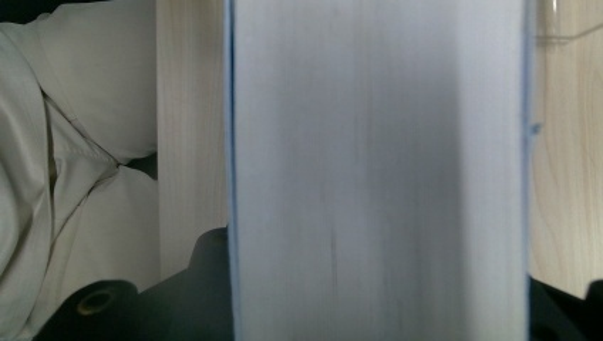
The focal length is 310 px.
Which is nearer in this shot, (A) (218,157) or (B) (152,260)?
(A) (218,157)

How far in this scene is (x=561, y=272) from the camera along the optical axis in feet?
0.956

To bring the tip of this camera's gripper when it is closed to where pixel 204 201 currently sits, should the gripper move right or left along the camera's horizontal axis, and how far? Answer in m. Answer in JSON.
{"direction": "left", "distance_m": 0.098}

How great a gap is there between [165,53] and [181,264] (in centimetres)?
19.6

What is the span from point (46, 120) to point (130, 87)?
89 mm

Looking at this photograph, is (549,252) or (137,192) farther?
(137,192)

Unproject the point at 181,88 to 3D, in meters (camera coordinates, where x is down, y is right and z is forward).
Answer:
(-0.075, -0.111, 0.286)

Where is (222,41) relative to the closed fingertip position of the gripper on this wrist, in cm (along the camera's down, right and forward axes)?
(-12.6, -8.2, 17.5)

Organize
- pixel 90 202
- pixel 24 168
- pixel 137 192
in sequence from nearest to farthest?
pixel 24 168
pixel 90 202
pixel 137 192

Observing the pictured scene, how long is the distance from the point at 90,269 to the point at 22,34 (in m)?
0.265

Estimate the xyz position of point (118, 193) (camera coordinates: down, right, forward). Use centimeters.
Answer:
(2.9, -21.8, 36.7)

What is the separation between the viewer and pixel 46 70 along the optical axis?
33.0cm

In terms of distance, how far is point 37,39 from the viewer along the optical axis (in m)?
0.334

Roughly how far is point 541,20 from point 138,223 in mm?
467

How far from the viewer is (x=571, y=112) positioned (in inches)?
11.62

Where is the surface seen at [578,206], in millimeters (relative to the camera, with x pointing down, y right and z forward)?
(35, 265, 293)

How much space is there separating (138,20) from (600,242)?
53.6cm

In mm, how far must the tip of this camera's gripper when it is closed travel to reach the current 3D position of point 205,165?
198

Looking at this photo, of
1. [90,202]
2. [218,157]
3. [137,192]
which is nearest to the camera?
[218,157]

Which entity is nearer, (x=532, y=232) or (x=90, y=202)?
(x=532, y=232)

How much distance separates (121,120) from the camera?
360 millimetres

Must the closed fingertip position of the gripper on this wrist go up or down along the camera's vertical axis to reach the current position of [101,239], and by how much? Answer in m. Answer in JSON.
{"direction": "down", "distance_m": 0.069}

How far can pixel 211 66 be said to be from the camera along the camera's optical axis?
0.287m

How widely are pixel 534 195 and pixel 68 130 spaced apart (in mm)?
488

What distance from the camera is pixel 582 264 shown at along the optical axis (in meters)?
0.292

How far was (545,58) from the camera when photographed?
0.296 metres

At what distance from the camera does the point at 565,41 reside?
29.6cm
